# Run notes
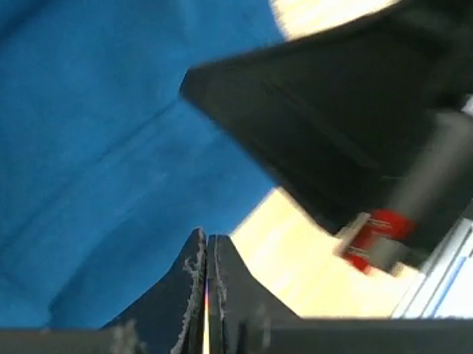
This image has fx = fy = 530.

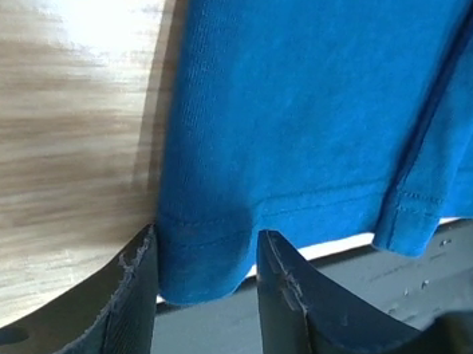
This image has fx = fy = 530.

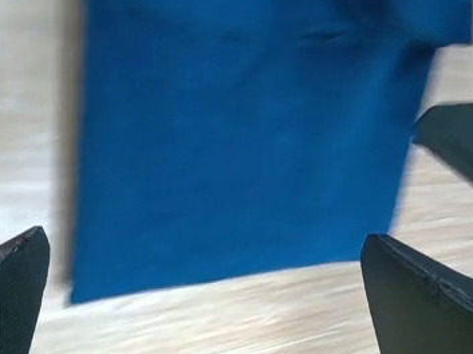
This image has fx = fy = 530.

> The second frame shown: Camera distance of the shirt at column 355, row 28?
approximately 14.9 centimetres
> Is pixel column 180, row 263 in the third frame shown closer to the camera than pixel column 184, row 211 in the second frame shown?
no
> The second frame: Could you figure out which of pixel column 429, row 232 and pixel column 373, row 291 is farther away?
pixel column 373, row 291
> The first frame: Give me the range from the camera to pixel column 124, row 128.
approximately 22.6 centimetres
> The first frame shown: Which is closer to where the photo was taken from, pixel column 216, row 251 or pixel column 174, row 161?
pixel column 216, row 251
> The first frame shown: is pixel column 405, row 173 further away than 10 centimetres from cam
yes
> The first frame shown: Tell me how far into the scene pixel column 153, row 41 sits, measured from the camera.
approximately 23.3 centimetres
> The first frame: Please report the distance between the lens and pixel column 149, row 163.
approximately 23.7 centimetres
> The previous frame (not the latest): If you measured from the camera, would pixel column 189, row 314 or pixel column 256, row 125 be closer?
pixel column 256, row 125
